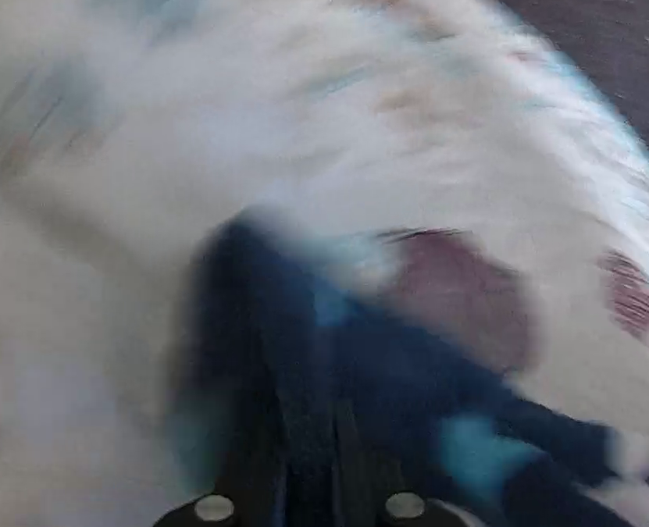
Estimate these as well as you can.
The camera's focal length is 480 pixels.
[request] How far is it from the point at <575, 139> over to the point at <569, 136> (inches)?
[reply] 0.5 inches.
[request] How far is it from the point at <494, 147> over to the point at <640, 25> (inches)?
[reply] 29.5 inches.
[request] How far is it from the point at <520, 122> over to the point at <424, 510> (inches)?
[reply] 16.3 inches.
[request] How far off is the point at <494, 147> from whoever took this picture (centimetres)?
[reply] 34.2 centimetres.
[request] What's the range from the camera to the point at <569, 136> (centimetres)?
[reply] 51.2 centimetres.
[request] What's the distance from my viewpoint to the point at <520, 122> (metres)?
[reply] 0.411 metres.
